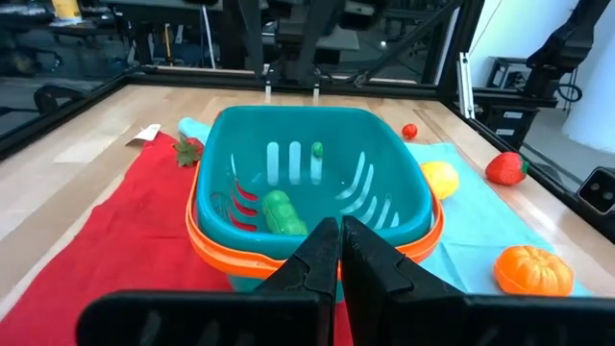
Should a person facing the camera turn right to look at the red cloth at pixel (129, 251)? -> yes
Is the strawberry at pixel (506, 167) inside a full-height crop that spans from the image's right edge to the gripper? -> yes
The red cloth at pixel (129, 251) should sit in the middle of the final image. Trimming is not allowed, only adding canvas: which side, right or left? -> left
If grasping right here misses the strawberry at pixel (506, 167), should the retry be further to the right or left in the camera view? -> right
